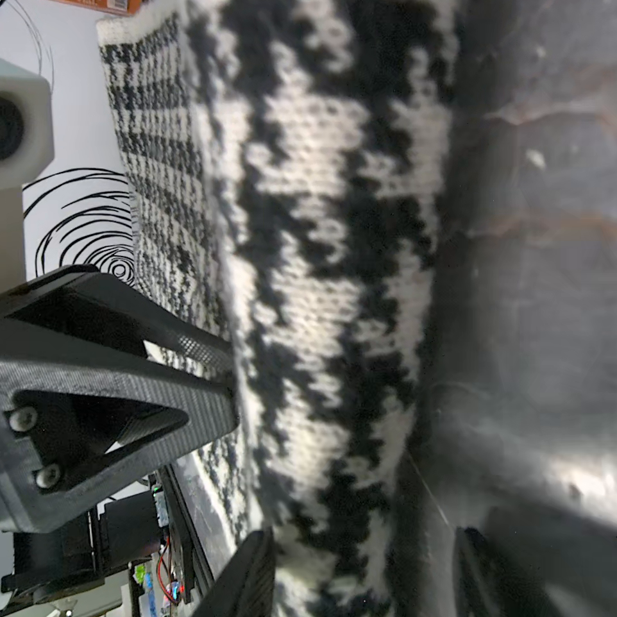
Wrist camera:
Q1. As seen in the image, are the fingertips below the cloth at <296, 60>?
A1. yes

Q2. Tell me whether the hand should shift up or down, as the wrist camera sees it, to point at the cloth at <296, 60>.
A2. up

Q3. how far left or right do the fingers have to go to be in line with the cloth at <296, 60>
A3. left: 1.0 centimeters

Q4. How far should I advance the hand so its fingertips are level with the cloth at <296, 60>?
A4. 0.7 centimeters

